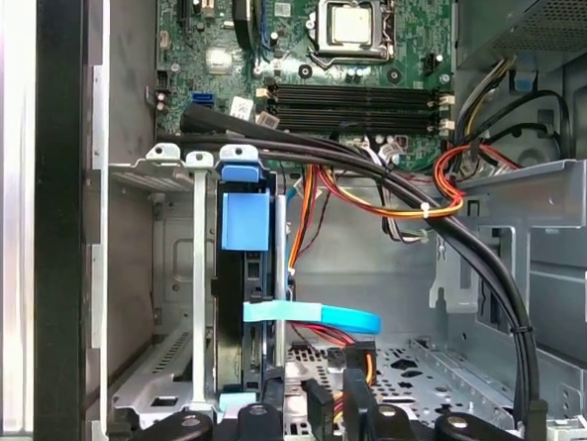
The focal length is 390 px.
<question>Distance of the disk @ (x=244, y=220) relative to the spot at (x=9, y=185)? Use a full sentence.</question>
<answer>The spot at (x=9, y=185) and the disk @ (x=244, y=220) are 10.3 inches apart.</answer>
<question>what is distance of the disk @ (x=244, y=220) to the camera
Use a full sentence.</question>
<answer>In camera coordinates, the disk @ (x=244, y=220) has a depth of 7.1 inches.</answer>
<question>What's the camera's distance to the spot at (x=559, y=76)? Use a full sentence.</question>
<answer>Relative to the camera, the spot at (x=559, y=76) sits at a depth of 13.8 inches.</answer>
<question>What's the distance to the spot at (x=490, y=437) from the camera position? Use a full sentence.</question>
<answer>The distance between the lens and the spot at (x=490, y=437) is 3.8 inches.</answer>
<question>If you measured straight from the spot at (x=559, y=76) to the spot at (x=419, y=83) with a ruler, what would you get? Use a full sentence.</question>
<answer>The Euclidean distance from the spot at (x=559, y=76) to the spot at (x=419, y=83) measures 5.3 inches.</answer>
